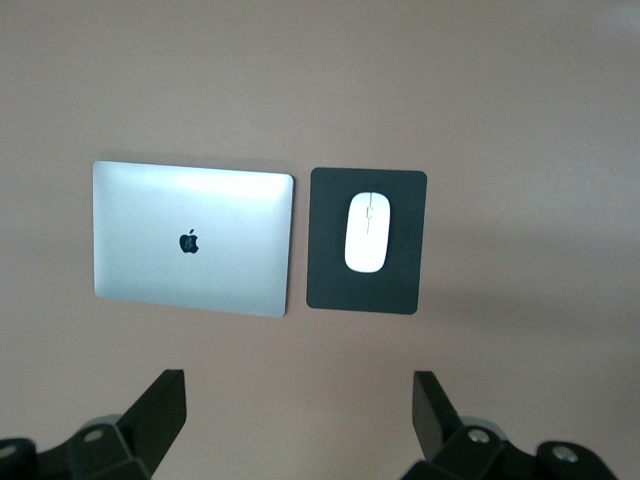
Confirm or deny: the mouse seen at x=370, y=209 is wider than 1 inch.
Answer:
yes
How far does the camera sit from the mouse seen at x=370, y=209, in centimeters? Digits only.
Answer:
53.6
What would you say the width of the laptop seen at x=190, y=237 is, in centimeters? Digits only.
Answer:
20.9
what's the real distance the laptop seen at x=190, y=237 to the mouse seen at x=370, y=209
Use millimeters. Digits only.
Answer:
269
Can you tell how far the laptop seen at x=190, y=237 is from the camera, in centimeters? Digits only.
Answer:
57.7
